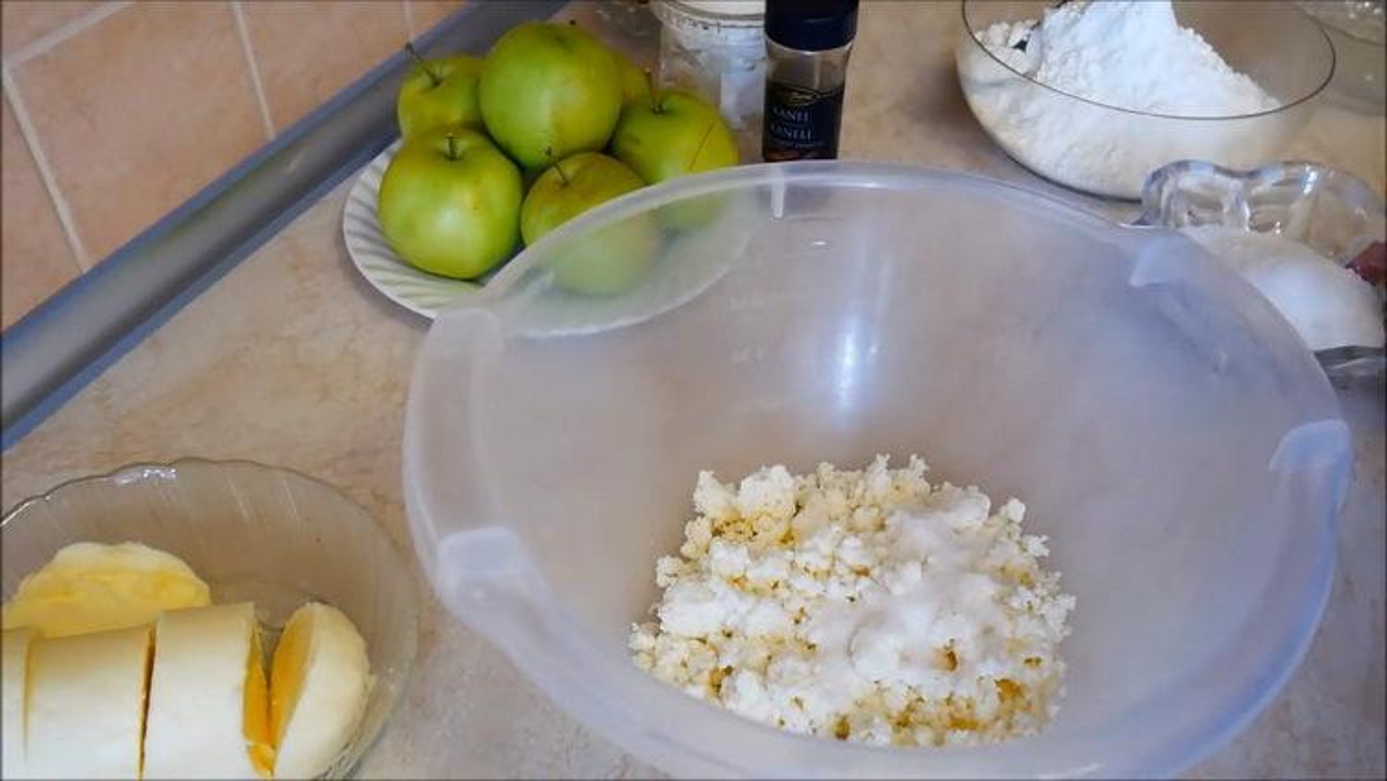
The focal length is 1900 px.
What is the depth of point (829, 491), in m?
0.849
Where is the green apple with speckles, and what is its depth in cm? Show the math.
Location: (452, 204)
Edge pixels: (426, 134), (478, 274)
Size in pixels = sqrt((478 - 426)**2 + (274 - 134)**2) = 149 px
True size ~ 7.2 cm
Depth = focal length * true size / size in pixels = 1900 * 7.2 / 149 = 91.8 cm
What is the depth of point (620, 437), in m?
0.841
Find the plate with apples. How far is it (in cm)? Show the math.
Location: (527, 174)
Edge pixels: (343, 223), (724, 123)
Size in pixels = sqrt((724 - 343)**2 + (223 - 123)**2) = 394 px
True size ~ 19.1 cm
Depth = focal length * true size / size in pixels = 1900 * 19.1 / 394 = 92.1 cm
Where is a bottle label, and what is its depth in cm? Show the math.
Location: (801, 123)
Edge pixels: (761, 143), (842, 102)
Size in pixels = sqrt((842 - 761)**2 + (143 - 102)**2) = 91 px
True size ~ 4.6 cm
Depth = focal length * true size / size in pixels = 1900 * 4.6 / 91 = 96.0 cm
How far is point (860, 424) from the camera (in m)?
0.891
